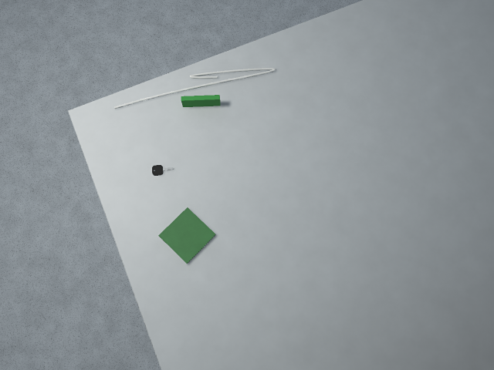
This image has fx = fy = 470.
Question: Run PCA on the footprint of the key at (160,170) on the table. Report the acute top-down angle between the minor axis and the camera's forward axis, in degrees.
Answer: 6

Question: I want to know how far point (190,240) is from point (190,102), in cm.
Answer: 36.0

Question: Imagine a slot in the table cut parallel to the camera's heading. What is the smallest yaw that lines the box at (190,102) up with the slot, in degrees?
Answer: 86

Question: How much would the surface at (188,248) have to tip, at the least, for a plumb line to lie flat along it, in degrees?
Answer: 90

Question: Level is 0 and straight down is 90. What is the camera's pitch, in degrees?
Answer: 72

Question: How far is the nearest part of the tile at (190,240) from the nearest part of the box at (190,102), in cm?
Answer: 27.7

